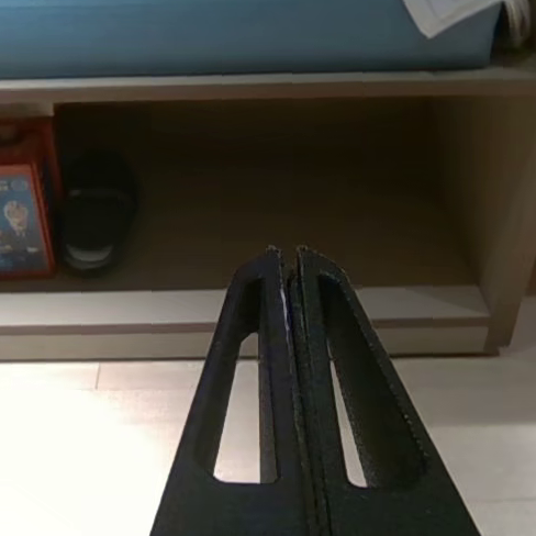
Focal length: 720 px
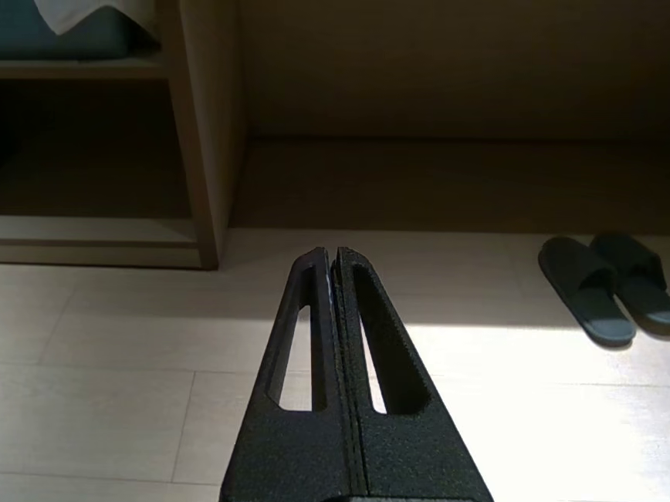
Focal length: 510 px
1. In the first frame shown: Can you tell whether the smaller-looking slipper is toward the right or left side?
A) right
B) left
B
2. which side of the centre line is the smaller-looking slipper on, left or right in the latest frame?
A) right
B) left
A
